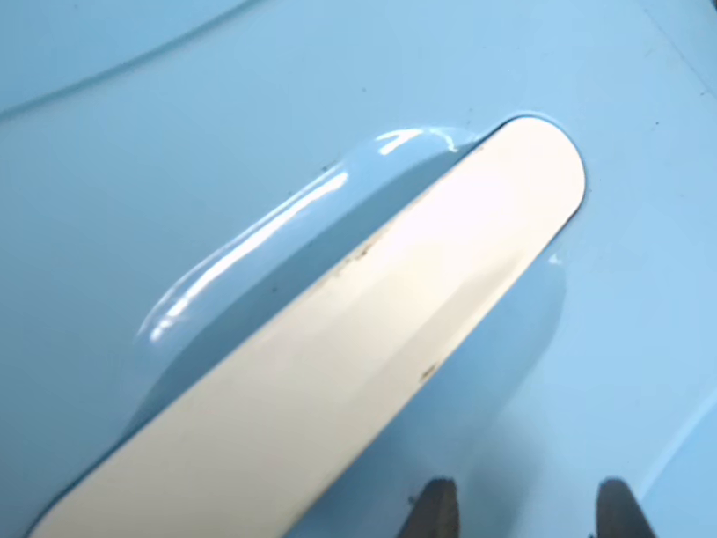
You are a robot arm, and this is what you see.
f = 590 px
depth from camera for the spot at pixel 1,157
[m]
Approx. 0.104 m.

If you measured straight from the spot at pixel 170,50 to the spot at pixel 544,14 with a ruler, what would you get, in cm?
Approx. 8.2 cm.

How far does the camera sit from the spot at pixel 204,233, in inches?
Approx. 4.2 in.

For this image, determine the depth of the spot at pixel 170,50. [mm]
Approx. 113 mm.

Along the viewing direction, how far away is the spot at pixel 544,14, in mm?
Approx. 134 mm.

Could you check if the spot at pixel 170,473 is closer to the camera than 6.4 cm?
No.

